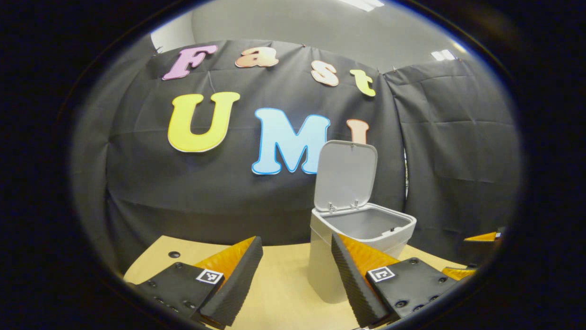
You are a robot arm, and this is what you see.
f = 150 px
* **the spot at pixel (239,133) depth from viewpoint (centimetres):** 61
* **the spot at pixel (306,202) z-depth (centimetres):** 68
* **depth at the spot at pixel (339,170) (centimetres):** 41
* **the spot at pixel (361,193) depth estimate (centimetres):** 44
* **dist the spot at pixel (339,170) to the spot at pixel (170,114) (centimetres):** 76
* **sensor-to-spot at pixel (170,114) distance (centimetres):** 49
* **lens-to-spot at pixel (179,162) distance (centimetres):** 51
